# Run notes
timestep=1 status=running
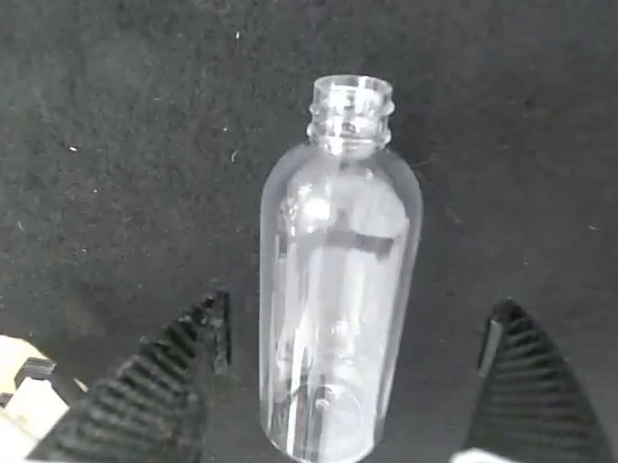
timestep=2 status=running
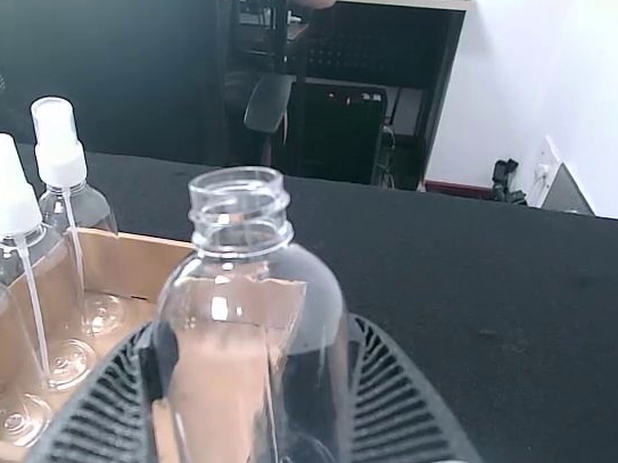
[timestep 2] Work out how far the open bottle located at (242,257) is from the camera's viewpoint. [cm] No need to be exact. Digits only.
11
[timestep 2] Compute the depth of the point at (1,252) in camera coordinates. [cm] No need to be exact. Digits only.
23
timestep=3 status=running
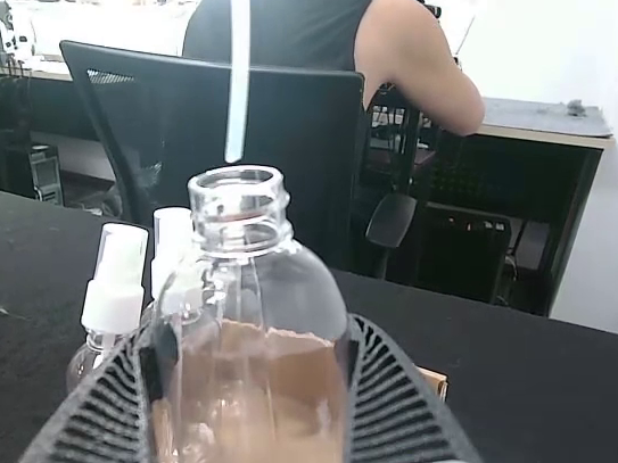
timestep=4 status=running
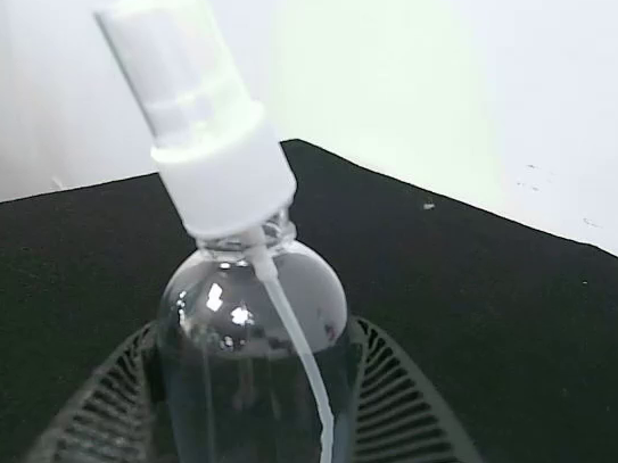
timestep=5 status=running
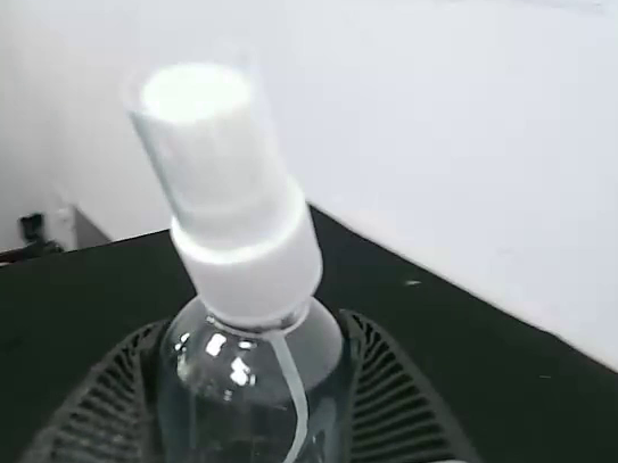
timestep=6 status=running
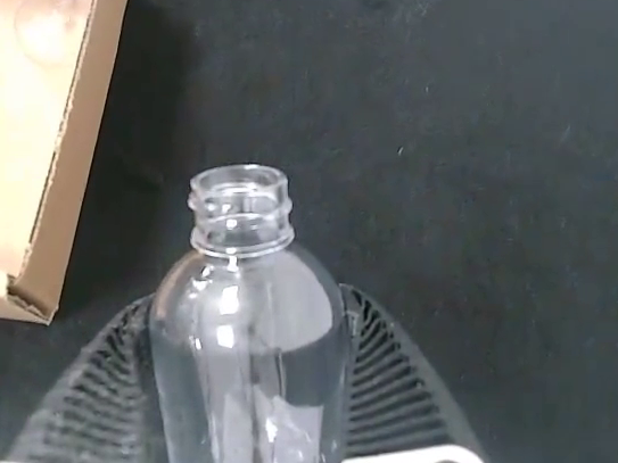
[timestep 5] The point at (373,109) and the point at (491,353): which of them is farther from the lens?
point at (373,109)
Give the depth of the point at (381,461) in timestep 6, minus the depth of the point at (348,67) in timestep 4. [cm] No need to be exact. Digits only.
-38
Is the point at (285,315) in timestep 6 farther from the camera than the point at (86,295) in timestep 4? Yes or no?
no
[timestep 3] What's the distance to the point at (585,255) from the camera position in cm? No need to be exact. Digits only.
159
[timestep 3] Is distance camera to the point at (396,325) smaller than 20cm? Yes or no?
no
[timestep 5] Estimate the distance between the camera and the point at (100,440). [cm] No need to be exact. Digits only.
9
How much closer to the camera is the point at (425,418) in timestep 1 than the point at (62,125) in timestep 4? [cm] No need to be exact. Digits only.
90
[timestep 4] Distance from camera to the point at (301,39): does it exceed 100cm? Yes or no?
no
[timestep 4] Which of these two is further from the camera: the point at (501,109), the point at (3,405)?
point at (501,109)
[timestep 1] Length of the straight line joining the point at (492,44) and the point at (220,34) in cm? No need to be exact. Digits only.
7
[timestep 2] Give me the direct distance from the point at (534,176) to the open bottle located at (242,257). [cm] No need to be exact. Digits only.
153
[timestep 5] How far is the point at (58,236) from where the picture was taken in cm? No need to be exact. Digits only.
140
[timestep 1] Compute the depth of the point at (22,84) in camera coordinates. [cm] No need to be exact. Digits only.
14
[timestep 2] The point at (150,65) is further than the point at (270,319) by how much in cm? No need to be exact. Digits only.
62
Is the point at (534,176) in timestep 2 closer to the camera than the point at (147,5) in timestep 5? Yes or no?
no
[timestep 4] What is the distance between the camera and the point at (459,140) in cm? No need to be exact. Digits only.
40
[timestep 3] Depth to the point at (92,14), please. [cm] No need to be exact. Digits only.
244
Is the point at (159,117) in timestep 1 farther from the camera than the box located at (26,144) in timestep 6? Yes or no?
no
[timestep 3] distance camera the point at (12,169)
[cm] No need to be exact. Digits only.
215
